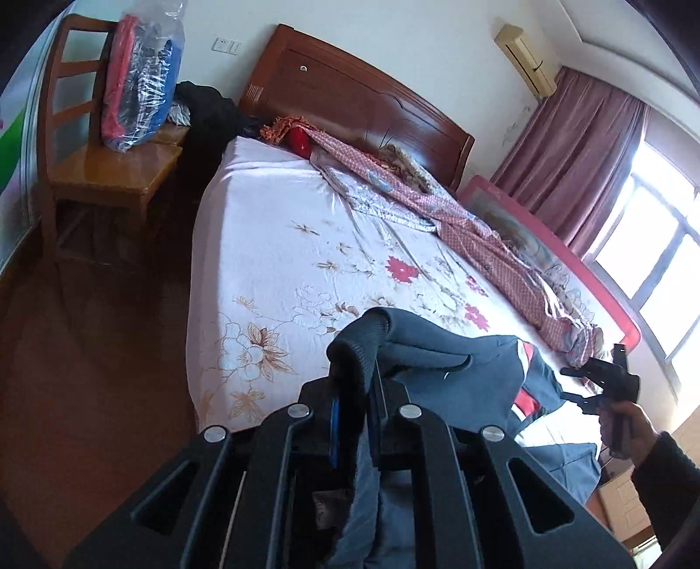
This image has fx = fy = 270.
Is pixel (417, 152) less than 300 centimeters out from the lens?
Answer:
yes
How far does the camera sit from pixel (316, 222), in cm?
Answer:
about 61.3 centimeters
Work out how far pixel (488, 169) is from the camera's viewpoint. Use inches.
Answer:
about 93.1 inches
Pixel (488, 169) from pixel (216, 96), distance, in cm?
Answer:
about 258.3 centimeters
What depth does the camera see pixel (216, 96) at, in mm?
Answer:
about 952 millimeters
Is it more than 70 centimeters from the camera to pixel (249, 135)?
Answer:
yes
